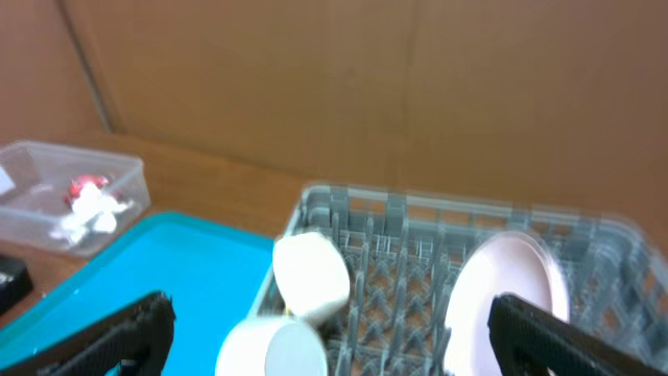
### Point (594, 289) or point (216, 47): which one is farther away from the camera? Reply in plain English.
Point (216, 47) is deeper.

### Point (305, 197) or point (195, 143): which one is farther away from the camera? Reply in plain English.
Point (195, 143) is deeper.

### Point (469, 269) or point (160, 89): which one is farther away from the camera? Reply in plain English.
Point (160, 89) is deeper.

